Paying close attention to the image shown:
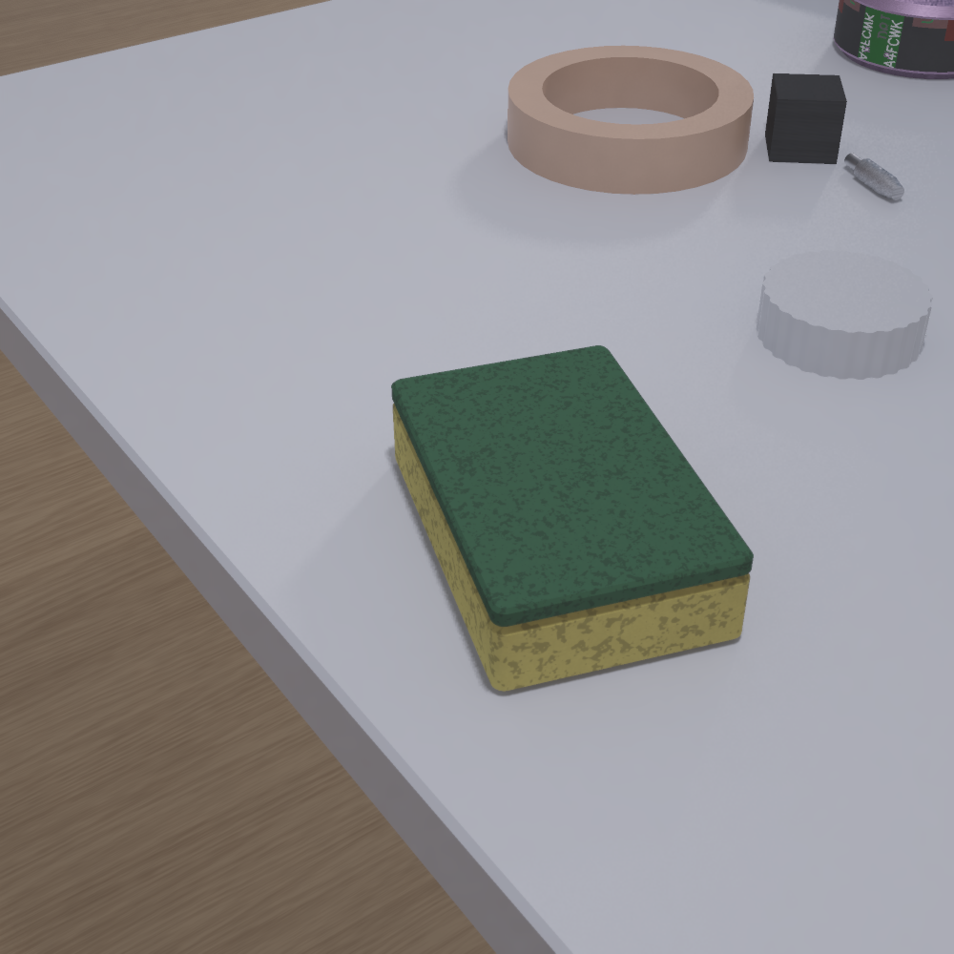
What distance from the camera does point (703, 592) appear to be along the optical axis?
331 millimetres

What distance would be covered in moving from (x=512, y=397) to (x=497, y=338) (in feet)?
0.28

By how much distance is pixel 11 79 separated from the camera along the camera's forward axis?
0.66m

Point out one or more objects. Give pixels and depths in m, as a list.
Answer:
- cube (805, 118): 0.563 m
- sponge (566, 517): 0.342 m

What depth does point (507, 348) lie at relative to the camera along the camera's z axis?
0.46 meters

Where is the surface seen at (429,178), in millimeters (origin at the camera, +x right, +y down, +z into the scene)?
(-20, -126, 566)

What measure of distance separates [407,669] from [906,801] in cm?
12.3

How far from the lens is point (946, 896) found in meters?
0.29

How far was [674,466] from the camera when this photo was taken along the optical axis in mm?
359

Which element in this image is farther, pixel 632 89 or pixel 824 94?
pixel 632 89

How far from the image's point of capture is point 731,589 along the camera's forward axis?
33.3 centimetres

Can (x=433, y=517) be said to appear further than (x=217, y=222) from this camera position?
No

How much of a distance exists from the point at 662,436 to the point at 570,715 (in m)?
0.09

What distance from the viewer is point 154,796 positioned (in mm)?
1251

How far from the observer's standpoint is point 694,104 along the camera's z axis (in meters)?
0.61

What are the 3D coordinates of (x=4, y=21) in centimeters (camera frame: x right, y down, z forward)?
(-103.3, -99.5, 293.8)

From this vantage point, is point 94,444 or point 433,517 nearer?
point 433,517

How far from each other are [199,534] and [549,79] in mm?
305
